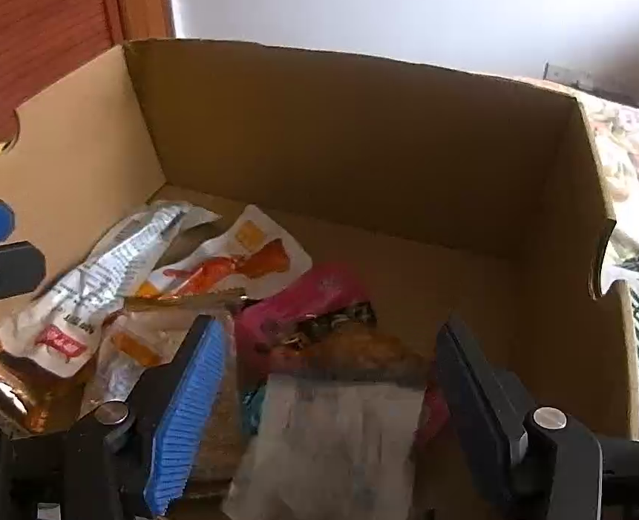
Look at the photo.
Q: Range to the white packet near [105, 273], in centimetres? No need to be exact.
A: The distance from the camera to the white packet near [105, 273] is 26 centimetres.
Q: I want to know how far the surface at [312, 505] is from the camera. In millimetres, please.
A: Along the camera's viewing axis, the surface at [312, 505] is 167 millimetres out.
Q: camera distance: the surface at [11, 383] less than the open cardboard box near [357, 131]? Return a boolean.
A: true
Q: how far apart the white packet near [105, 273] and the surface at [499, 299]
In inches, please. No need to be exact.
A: Straight-line distance, the white packet near [105, 273] to the surface at [499, 299]: 9 inches.
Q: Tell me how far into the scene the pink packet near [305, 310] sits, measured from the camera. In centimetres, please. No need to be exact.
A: Relative to the camera, the pink packet near [305, 310] sits at a depth of 23 centimetres.
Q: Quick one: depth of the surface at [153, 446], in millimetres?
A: The distance between the lens and the surface at [153, 446] is 74 millimetres.
